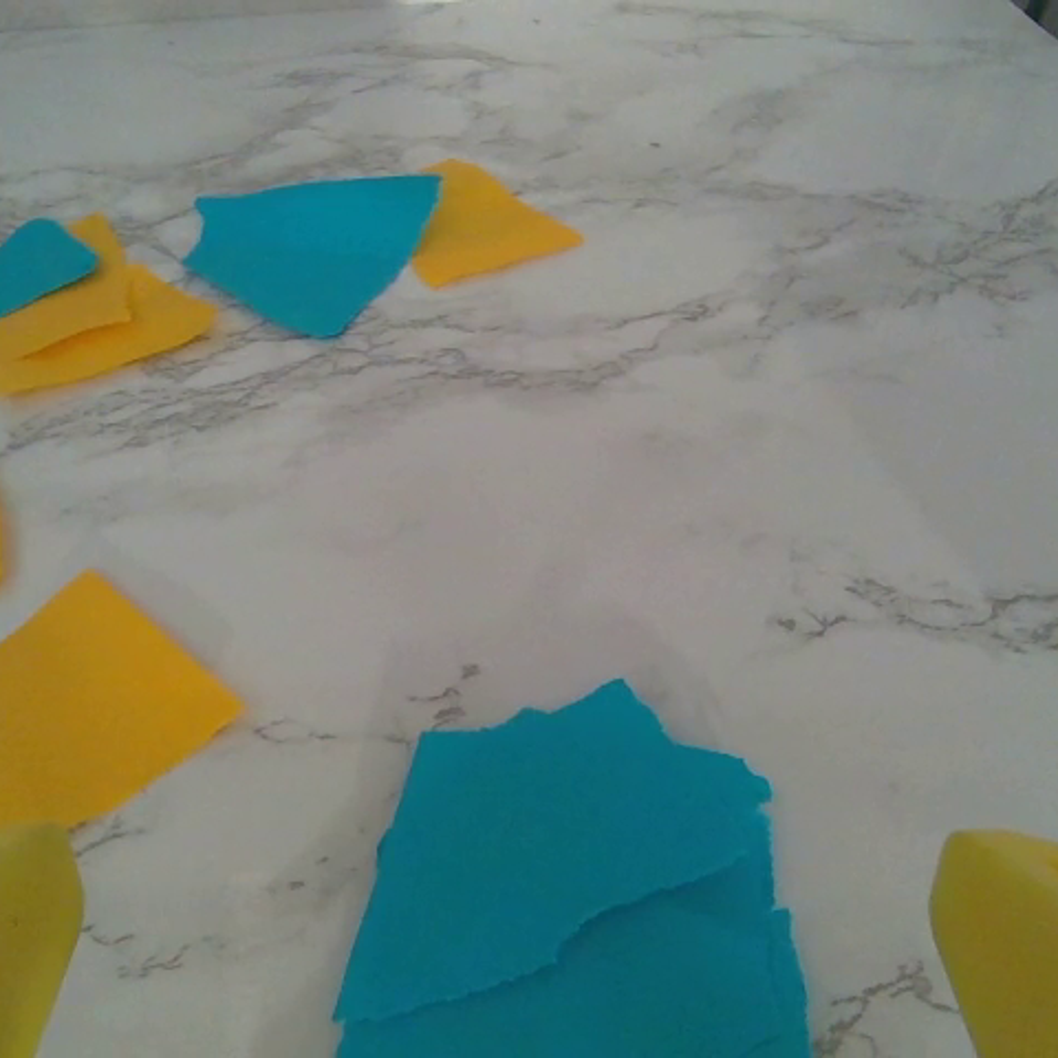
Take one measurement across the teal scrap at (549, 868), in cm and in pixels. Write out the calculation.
Physical size ~ 6.7 cm
Opposite edges: (378, 868), (772, 868)
Size in the image = 772 - 378 = 394 px
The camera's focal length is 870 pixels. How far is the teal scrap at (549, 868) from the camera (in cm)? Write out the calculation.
Depth = focal length * physical size / size in the image = 870 * 6.7 / 394 = 14.8 cm
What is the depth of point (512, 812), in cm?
15.4
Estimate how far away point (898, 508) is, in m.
0.200
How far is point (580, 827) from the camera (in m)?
0.151
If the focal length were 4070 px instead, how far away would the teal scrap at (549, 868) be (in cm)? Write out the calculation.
Depth = focal length * physical size / size in the image = 4070 * 6.7 / 394 = 69.2 cm
